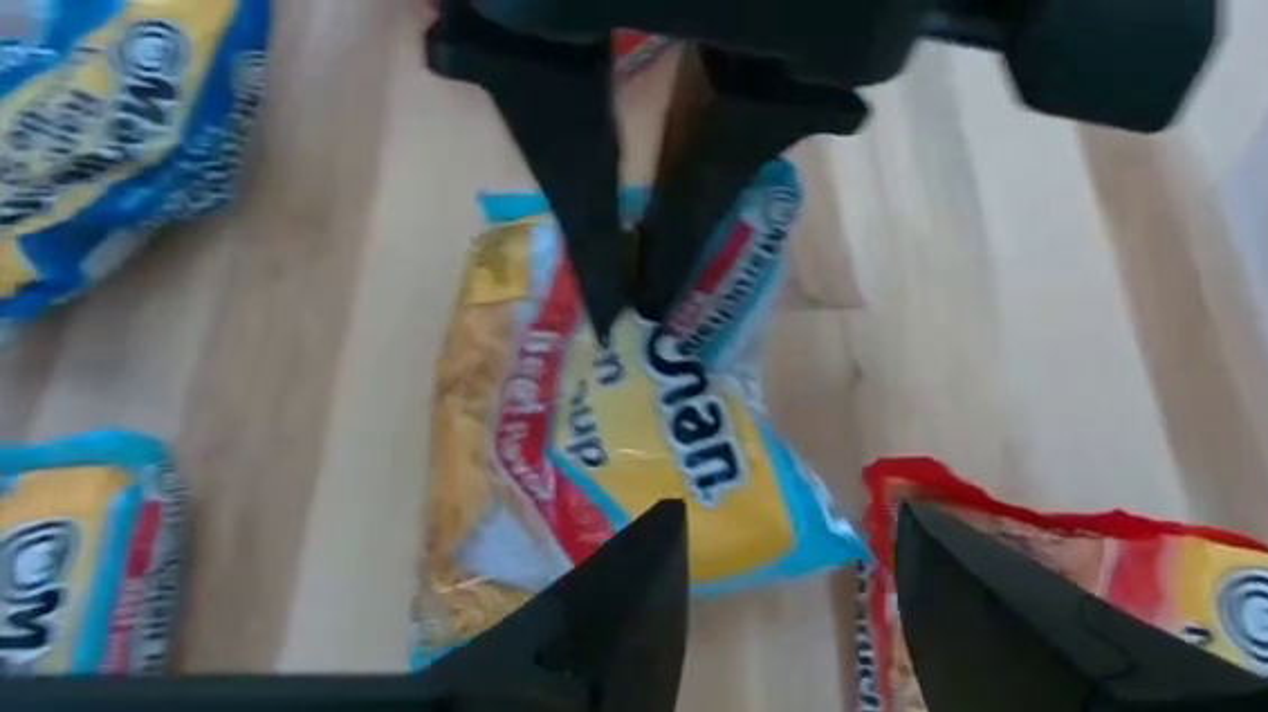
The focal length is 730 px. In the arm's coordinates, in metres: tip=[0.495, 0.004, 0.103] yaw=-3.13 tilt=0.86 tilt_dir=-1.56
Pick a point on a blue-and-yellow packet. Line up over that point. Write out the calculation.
Blue-and-yellow packet: pixel (131, 75)
Spot straight below the gripper: (762, 654)
Gap right in the image ≈ -0.192 m
Gap up in the image ≈ 0.158 m
Image right, in the arm's axes = (cos(yaw), sin(yaw)) = (cos(-3.13), sin(-3.13)) = (-1.000, -0.012)
Image up, in the arm's axes = (-sin(yaw), cos(yaw)) = (0.012, -1.000)
Move = gap right × image right + gap up × image up = -0.192 × (-1.000, -0.012) + 0.158 × (0.012, -1.000) = (0.194, -0.156) m
New position = tip + move = (0.495, 0.004) + (0.194, -0.156) = (0.689, -0.152) m
Length of the move = √(0.194² + (-0.156)²) = 0.249 m
Lined up before moving (within 0.02 m)? 0.249 ≥ 0.02, so no
